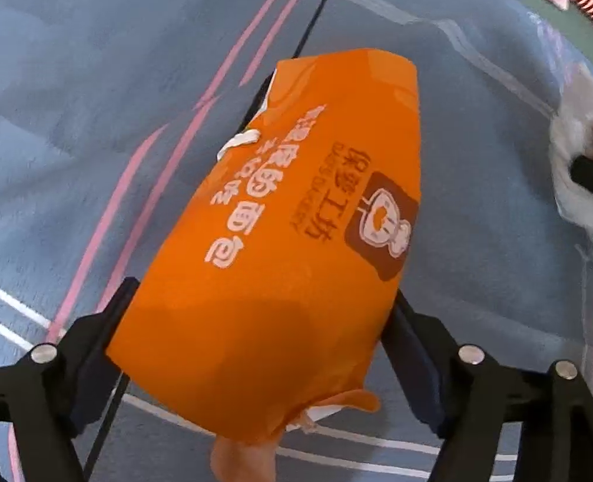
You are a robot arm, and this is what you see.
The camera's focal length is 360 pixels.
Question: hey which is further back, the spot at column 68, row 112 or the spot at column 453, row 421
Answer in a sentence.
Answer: Between the spot at column 453, row 421 and the spot at column 68, row 112, the one that lies farther from the camera is the spot at column 68, row 112.

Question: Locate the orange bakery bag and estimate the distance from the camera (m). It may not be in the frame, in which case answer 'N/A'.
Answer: column 289, row 234, 0.086 meters

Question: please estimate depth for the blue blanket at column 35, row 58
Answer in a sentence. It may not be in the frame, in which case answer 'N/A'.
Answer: The blue blanket at column 35, row 58 lies at roughly 0.148 meters from the camera.

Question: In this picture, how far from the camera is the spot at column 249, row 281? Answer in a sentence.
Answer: From the look of it, the spot at column 249, row 281 is 0.081 meters from the camera.

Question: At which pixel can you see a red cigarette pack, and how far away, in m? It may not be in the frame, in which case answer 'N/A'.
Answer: N/A

